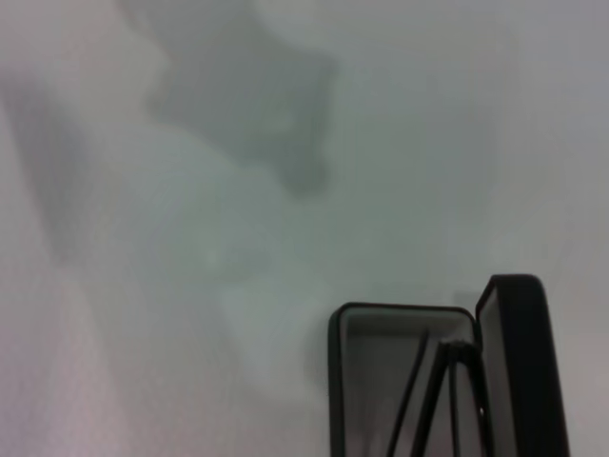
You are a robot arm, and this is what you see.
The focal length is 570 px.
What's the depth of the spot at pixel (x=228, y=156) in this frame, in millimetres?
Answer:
276 mm.
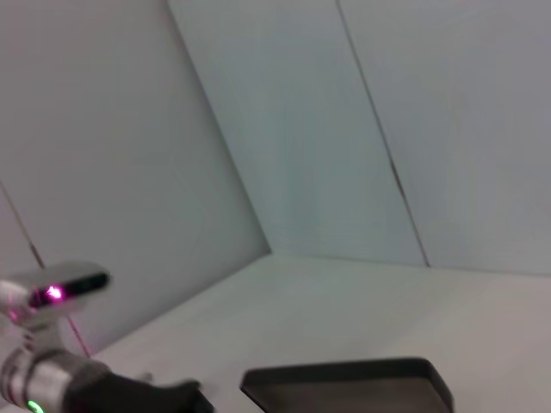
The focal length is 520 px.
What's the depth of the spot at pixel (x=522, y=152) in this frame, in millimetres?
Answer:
522 mm.
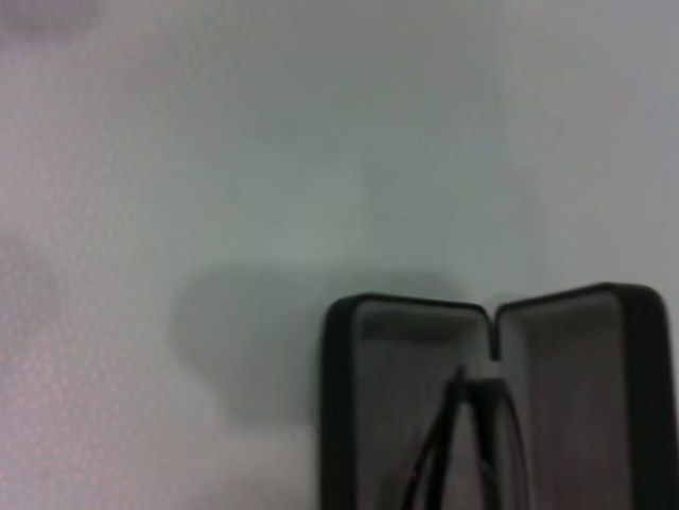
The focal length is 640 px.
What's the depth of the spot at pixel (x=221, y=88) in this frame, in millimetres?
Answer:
212 mm.
